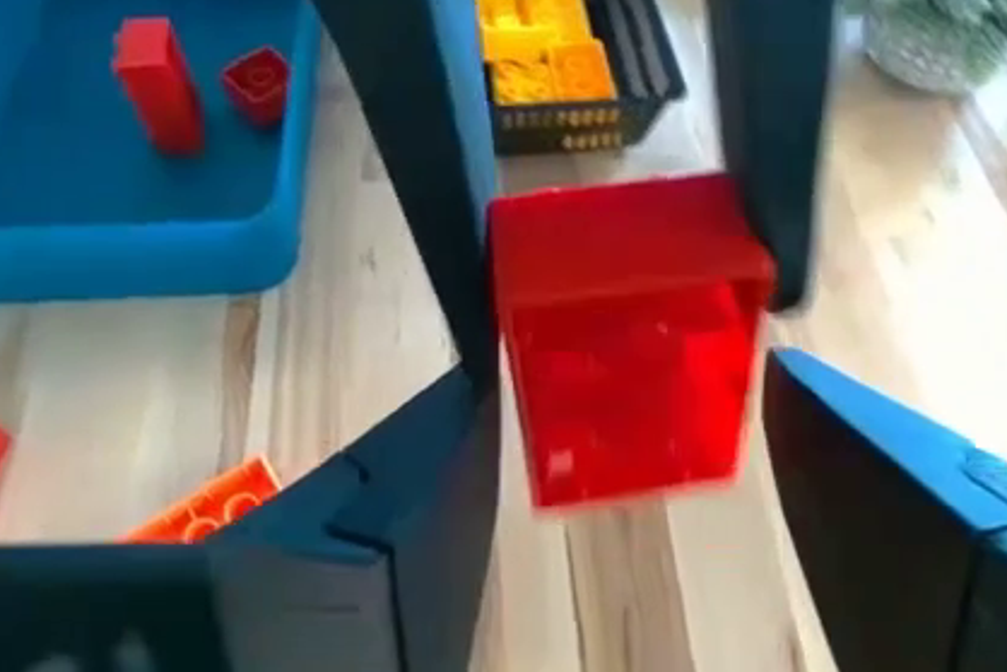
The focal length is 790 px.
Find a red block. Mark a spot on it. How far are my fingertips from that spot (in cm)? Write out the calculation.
Where the fingertips would meet: at (644, 379), depth ≈ 10.9 cm
Red block: at (629, 261), depth ≈ 9.2 cm
Ahead = object depth − fingertip depth = 9.2 − 10.9 = -1.7 cm
Right of the fingertips ≈ -0.3 cm
Down from the fingertips ≈ -1.7 cm
Straight-line distance = √(ahead² + right² + down²) = √((-1.7)² + (-0.3)² + (-1.7)²) = 2.4 cm
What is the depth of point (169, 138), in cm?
39.6
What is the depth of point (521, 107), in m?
0.39
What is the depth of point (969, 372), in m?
0.38
